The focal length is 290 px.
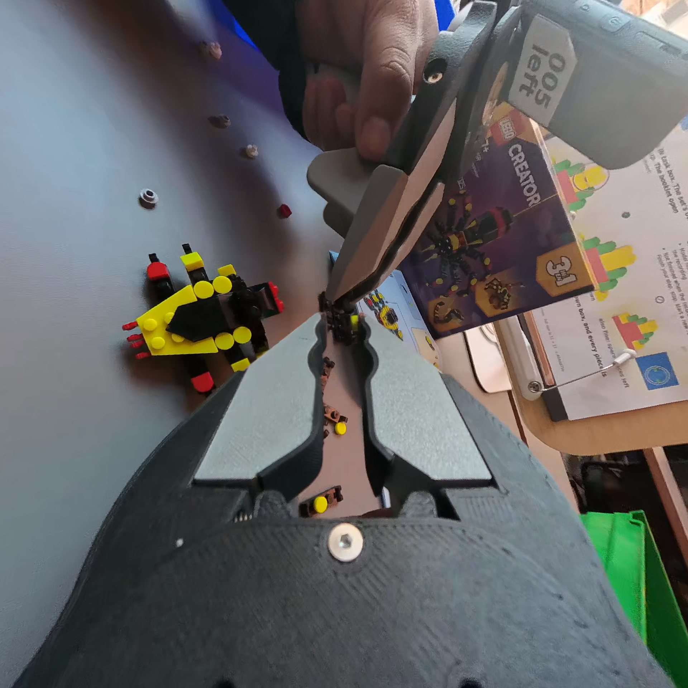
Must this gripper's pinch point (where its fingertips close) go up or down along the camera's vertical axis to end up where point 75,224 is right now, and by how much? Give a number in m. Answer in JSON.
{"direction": "up", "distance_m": 0.038}

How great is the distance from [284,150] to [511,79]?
158 millimetres

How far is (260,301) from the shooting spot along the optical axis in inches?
5.29

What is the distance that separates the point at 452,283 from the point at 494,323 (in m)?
0.08

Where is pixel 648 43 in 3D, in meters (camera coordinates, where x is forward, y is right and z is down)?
(0.119, 0.126, -0.124)

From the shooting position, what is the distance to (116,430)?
116 mm

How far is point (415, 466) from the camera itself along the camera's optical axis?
2.61 inches

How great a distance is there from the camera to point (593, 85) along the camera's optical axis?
13.5 centimetres

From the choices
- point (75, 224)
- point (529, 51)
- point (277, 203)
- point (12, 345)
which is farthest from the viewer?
point (277, 203)

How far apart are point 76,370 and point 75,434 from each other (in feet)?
0.08

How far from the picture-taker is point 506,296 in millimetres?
244

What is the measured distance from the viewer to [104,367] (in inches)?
4.67

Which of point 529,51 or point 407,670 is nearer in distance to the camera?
point 407,670

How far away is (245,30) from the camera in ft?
0.59

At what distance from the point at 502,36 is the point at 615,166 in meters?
0.09

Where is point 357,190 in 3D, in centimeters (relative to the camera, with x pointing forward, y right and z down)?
(14.2, 0.7, -7.5)

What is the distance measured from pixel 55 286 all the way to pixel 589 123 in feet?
0.84

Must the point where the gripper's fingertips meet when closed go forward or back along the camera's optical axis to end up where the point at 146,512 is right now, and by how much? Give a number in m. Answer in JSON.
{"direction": "back", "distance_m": 0.095}

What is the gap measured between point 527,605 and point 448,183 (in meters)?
0.20

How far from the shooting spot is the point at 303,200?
9.10 inches

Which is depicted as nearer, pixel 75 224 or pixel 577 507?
pixel 75 224

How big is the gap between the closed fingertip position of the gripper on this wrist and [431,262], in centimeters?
17.1

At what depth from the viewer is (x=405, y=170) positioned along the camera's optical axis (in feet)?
0.41

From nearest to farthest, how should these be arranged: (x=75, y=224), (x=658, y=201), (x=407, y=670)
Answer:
(x=407, y=670), (x=75, y=224), (x=658, y=201)

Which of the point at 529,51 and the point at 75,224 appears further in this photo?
the point at 529,51

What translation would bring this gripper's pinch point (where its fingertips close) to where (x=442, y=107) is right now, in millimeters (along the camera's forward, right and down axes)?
(-34, 41, -83)

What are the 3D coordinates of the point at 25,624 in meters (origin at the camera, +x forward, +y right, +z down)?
(0.089, -0.098, 0.086)
